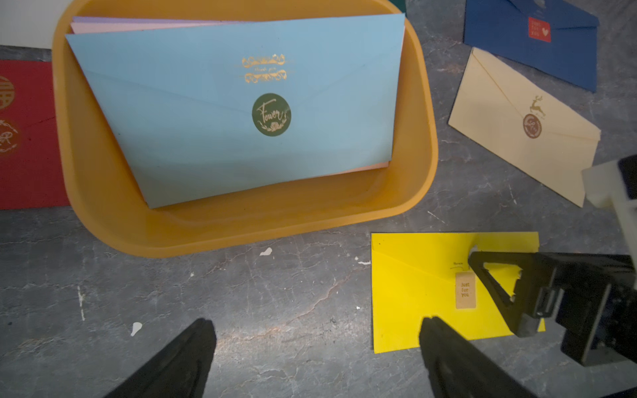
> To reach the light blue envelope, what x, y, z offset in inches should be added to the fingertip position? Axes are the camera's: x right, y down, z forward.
(-3.6, -4.9, 2.1)
